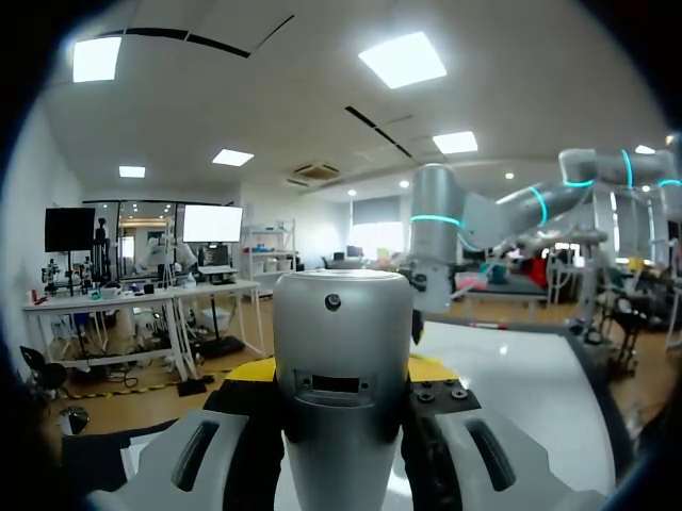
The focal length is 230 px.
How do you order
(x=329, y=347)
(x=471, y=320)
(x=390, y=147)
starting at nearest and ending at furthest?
1. (x=329, y=347)
2. (x=471, y=320)
3. (x=390, y=147)

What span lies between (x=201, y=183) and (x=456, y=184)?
17.621 ft

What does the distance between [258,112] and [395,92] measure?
1.546 metres

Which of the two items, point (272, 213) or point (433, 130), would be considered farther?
point (272, 213)

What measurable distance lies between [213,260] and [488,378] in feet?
7.547

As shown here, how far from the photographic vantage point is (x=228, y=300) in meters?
4.536

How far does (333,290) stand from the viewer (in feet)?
0.229

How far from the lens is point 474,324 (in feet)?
2.236

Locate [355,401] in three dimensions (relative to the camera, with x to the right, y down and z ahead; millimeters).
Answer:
(3, 47, 67)

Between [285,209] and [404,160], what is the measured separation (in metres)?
3.026

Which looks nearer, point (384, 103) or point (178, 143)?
point (384, 103)

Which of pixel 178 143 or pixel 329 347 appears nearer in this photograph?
pixel 329 347

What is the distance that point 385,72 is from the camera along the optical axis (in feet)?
4.658

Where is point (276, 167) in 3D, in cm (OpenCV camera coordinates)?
(-131.8, -181.0, 385.9)

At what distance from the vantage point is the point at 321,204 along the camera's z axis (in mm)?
5945

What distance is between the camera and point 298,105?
202.6cm

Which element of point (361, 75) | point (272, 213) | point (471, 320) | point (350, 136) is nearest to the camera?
point (471, 320)

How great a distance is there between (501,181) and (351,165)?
3.185 meters

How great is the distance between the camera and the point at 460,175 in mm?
3792

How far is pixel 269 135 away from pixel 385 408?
334.2 centimetres

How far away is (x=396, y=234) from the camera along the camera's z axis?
536.2 cm

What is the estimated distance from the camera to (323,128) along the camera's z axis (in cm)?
258.9

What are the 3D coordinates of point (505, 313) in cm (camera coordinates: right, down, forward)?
(232.6, 73.5, 264.7)
